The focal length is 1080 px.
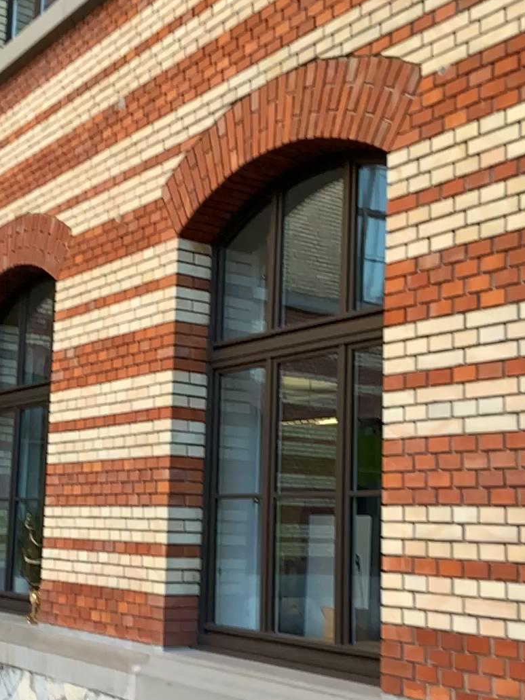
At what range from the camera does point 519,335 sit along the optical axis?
4196mm

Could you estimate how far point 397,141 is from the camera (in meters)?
4.85

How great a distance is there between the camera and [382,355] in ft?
15.6

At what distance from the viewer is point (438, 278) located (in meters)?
4.56

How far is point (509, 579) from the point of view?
408 cm

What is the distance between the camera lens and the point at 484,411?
4284 mm

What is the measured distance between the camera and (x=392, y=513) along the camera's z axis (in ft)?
15.1

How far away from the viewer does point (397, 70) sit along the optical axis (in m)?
4.89
